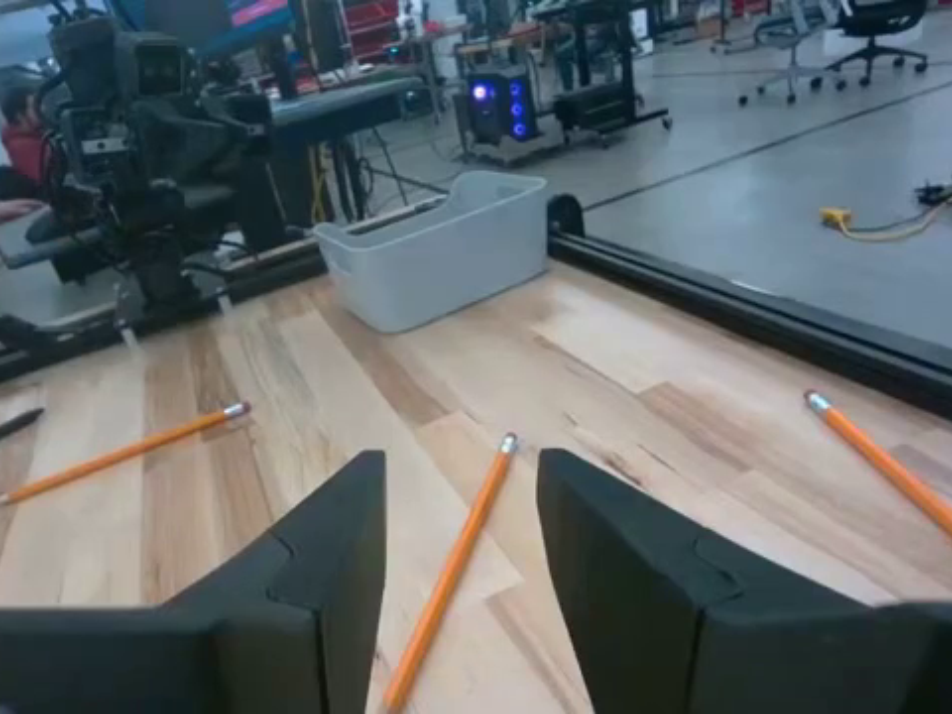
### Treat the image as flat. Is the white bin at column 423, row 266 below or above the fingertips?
above

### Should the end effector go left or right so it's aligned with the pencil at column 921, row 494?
right

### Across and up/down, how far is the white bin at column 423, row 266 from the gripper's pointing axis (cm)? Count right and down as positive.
+0.6, +6.0

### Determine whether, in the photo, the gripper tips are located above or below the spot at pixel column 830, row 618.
above

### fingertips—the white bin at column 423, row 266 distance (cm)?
43.6

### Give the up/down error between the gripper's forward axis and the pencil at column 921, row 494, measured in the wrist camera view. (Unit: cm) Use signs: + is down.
+9.6

